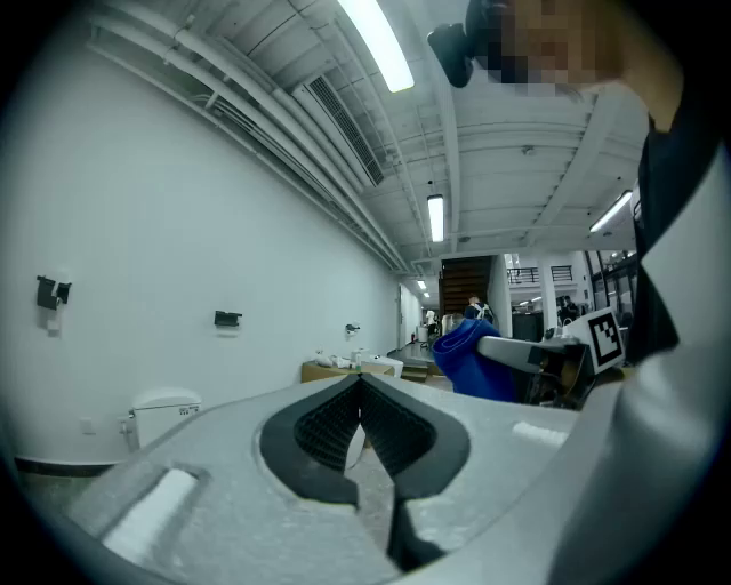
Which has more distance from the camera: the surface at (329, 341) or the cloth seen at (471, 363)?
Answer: the surface at (329, 341)
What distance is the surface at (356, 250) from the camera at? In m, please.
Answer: 3.022 meters
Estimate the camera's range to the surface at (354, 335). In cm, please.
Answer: 271.6 centimeters
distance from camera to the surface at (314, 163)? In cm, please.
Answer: 148.7 centimeters
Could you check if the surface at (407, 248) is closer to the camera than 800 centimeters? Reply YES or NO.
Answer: YES
